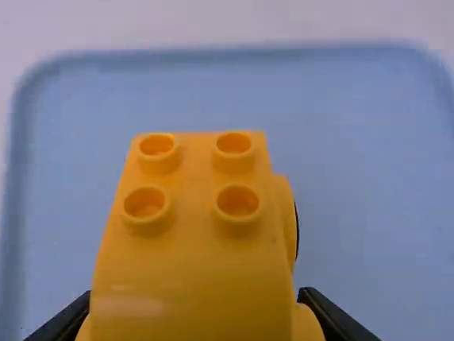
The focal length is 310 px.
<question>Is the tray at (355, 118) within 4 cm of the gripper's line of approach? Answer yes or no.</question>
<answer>No</answer>
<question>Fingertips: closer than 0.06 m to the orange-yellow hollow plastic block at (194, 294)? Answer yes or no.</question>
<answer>Yes</answer>
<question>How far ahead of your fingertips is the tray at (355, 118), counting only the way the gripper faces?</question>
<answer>It's 0.118 m.</answer>
